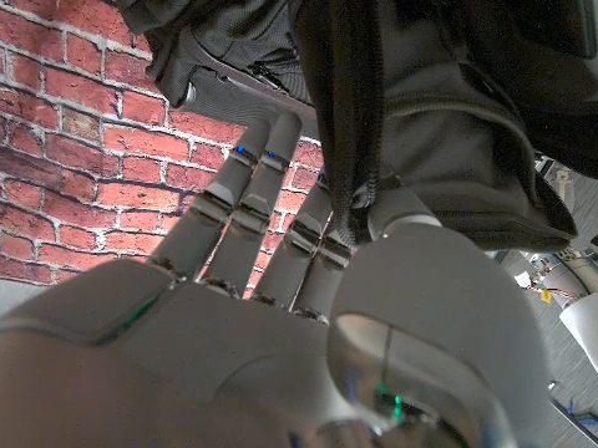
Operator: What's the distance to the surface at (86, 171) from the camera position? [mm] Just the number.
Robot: 690
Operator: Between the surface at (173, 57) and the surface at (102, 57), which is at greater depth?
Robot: surface at (102, 57)
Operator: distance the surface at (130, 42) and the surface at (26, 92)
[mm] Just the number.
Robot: 284
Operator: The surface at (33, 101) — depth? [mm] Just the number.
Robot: 657
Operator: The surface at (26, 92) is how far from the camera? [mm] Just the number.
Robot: 654
